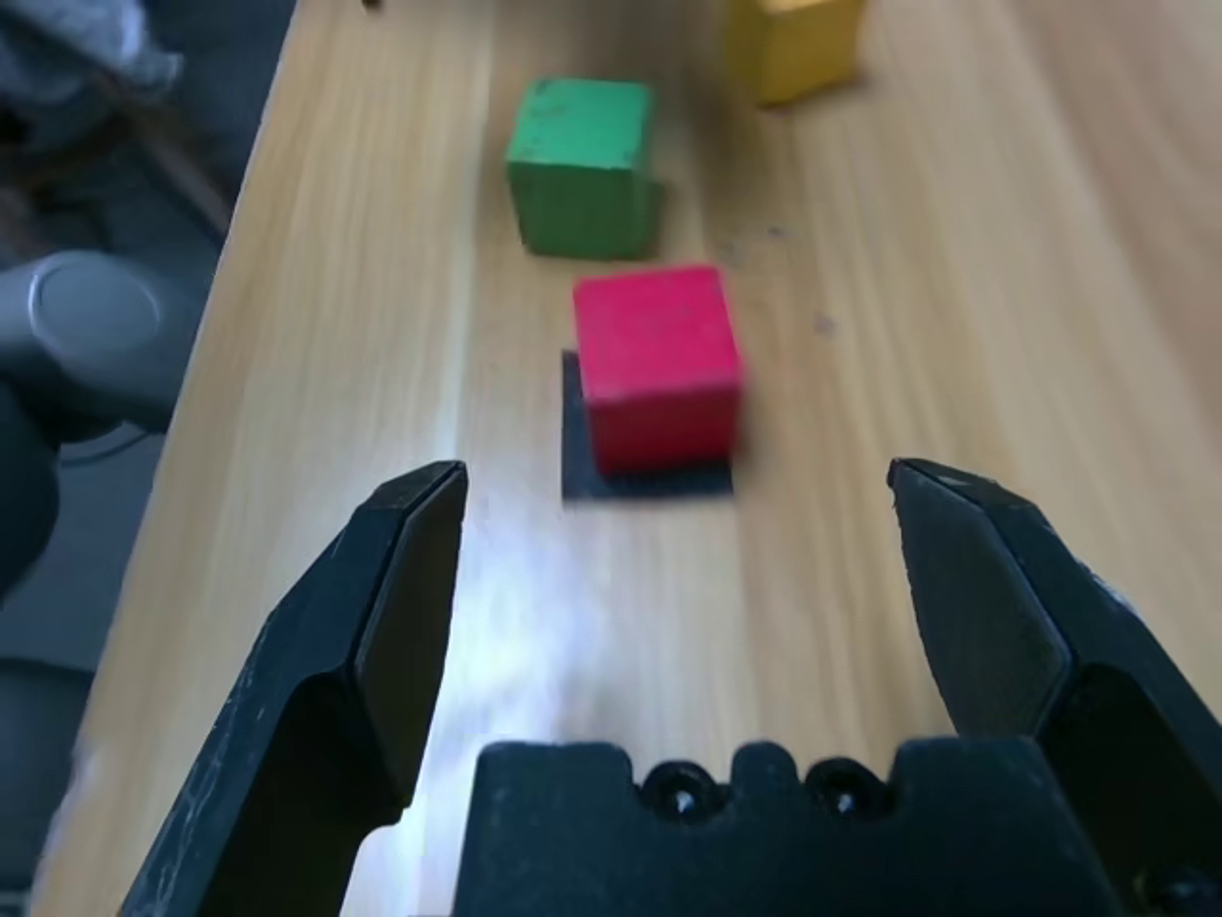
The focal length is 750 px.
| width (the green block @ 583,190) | 1.7 inches |
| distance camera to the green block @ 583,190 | 9.4 inches |
